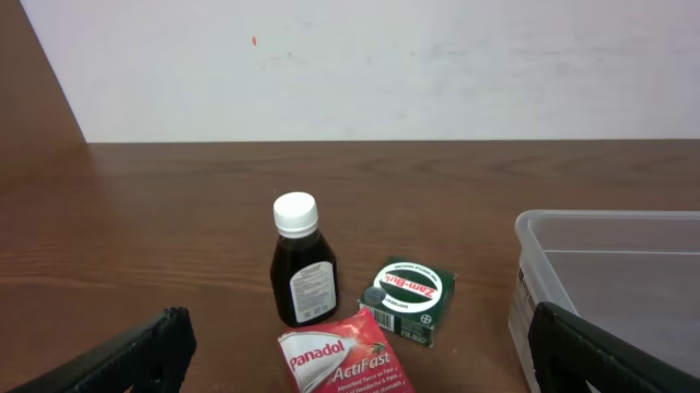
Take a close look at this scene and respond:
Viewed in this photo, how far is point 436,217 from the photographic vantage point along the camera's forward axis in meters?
0.418

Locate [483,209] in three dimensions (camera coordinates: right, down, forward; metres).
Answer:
(0.157, 0.014, 0.428)

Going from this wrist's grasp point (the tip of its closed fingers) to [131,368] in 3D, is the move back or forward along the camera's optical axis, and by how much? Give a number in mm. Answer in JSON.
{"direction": "back", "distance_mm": 25}

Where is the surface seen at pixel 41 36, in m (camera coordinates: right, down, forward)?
(-0.502, -0.259, 0.565)

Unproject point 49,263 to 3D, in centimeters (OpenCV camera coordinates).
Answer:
(-32.2, 7.0, 37.1)

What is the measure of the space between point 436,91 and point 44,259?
55.1 centimetres

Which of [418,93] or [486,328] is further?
[418,93]

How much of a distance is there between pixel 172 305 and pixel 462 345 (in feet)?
0.824

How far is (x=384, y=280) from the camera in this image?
29.8 centimetres

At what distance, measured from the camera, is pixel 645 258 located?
0.254m

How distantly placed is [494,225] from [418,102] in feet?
0.850

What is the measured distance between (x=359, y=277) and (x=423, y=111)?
34.2 centimetres

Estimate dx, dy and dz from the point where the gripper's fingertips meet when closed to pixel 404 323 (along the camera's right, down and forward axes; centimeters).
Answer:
(3.9, 6.3, 17.5)

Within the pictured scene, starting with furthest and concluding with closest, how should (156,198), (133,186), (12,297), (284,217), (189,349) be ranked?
1. (133,186)
2. (156,198)
3. (12,297)
4. (284,217)
5. (189,349)

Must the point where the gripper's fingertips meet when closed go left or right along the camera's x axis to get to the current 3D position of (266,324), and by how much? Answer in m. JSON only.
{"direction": "left", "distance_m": 0.072}

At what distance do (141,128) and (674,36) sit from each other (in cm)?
85.2

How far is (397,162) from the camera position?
541 mm

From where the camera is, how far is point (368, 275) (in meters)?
0.341

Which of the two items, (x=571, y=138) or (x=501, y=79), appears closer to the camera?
(x=501, y=79)

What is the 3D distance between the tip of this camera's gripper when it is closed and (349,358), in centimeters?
15.0

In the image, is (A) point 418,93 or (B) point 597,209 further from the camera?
(A) point 418,93

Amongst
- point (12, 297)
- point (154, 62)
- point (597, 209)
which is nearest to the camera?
point (12, 297)

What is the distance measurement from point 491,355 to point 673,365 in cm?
12.5

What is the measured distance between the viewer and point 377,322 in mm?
282

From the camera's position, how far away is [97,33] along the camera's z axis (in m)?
0.554

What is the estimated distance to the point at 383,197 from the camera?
1.510 feet

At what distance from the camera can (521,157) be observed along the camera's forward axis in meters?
0.540
